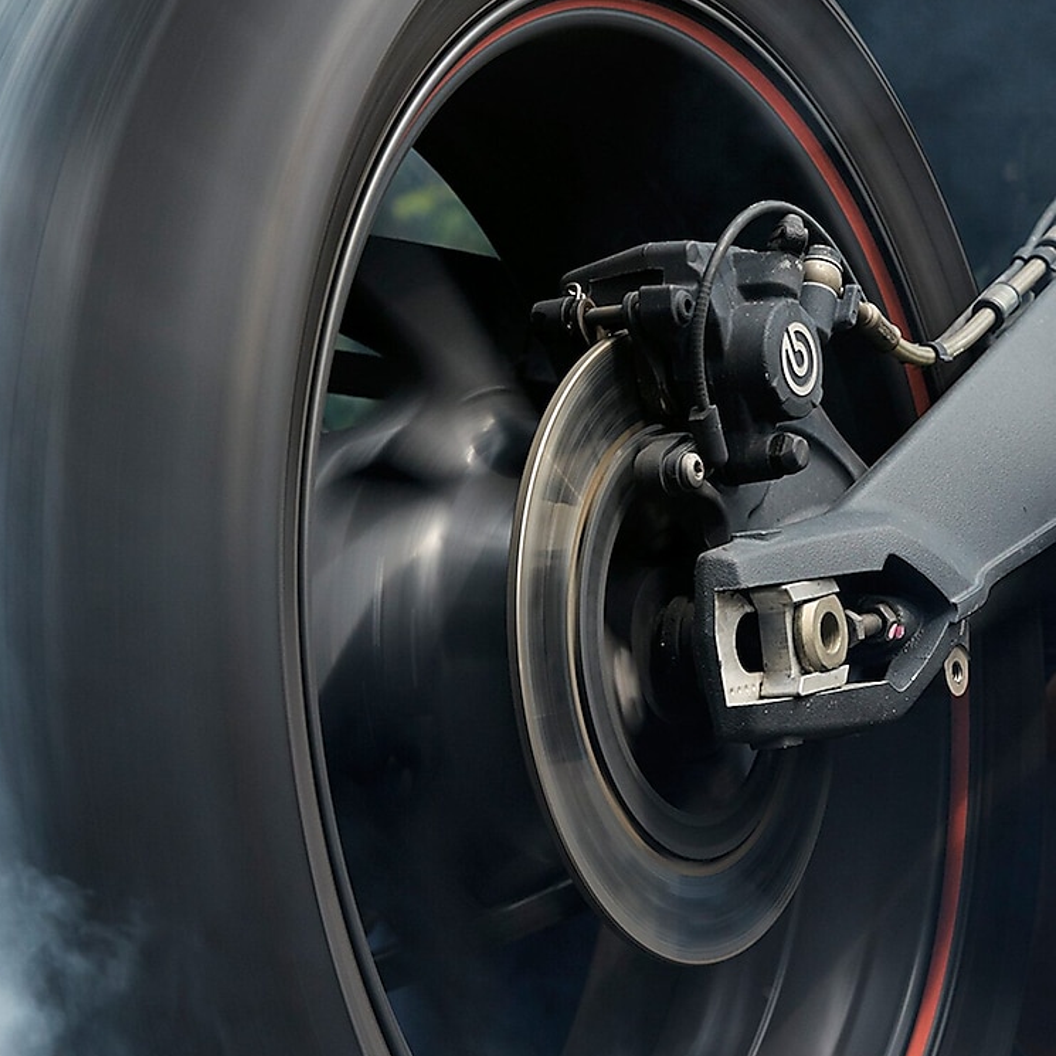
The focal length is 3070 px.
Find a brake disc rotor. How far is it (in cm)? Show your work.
Pixel: (635, 702)
Opposite edges: (564, 380), (716, 956)
Span in pixels = sqrt((716 - 564)^2 + (956 - 380)^2) = 596 px
Physical span: about 19.4 cm
Distance = focal length * physical span / span in pixels = 3070 * 19.4 / 596 = 99.9 cm
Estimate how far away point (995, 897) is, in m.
1.17
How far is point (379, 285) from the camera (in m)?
1.09
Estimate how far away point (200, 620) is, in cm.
83.2
